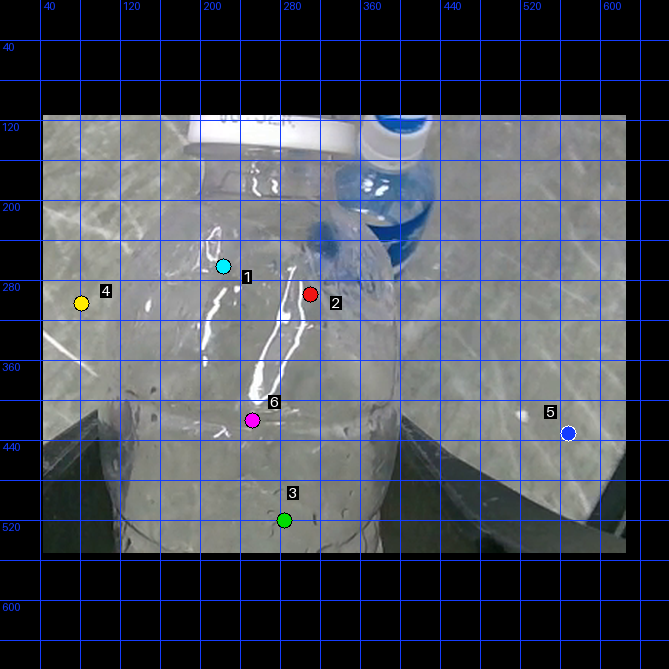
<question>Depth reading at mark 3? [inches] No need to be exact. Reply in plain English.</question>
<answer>The estimated depth of mark 3 from the camera is 4 inches.</answer>
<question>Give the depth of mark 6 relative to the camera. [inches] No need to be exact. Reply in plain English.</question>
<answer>The image puts mark 6 at a depth of 4 inches.</answer>
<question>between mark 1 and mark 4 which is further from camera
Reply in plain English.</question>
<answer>In terms of distance to the camera, between mark 1 and mark 4 the larger belongs to mark 4.</answer>
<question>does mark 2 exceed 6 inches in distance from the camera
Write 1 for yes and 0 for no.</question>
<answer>0</answer>
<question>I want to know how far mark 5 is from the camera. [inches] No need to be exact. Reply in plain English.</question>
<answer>Judging by eye, mark 5 is 18 inches from the camera.</answer>
